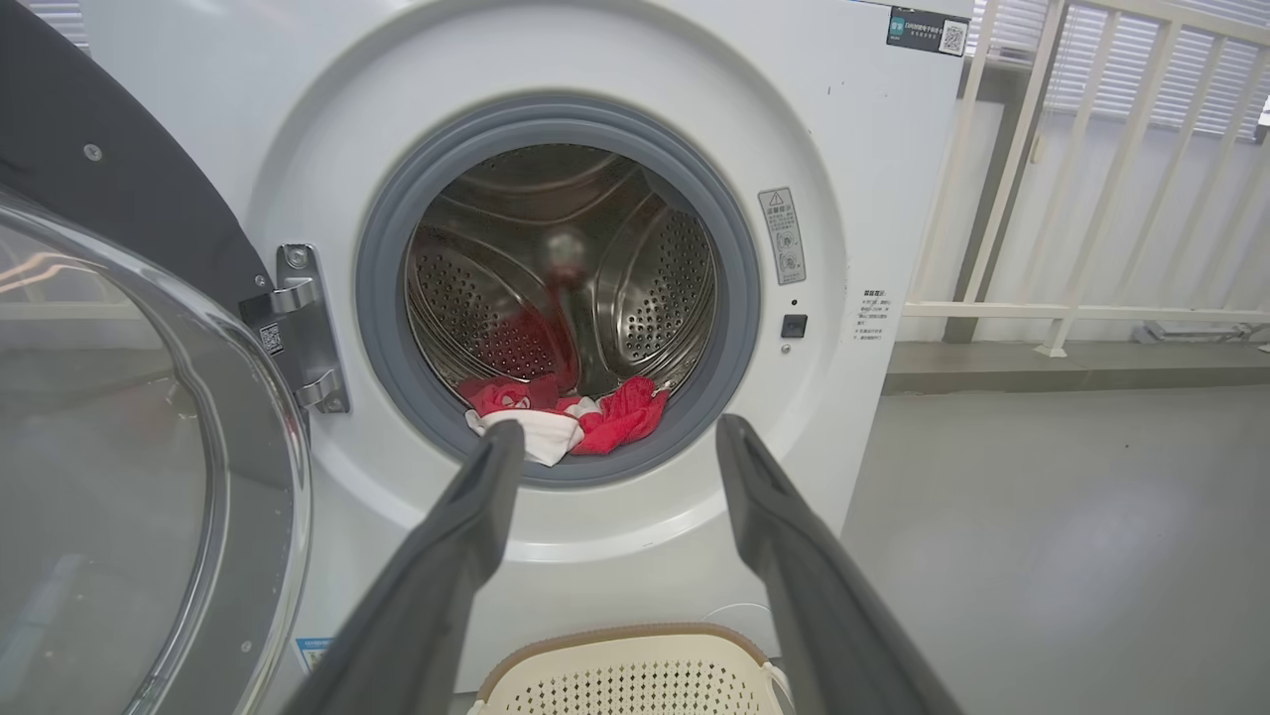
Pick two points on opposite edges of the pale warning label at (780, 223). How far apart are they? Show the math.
True span ≈ 7.6 cm
Opposite edges: (773, 190), (794, 281)
Span in the image = √((794 − 773)² + (281 − 190)²) = 93 px
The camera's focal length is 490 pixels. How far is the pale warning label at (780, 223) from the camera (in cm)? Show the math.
Distance = focal length × true span / span in the image = 490 × 7.6 / 93 = 40.0 cm
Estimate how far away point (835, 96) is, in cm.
33.7
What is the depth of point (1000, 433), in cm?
106.7
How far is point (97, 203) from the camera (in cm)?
19.6
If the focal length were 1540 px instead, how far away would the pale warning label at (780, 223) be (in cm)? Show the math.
Distance = focal length × true span / span in the image = 1540 × 7.6 / 93 = 125.8 cm
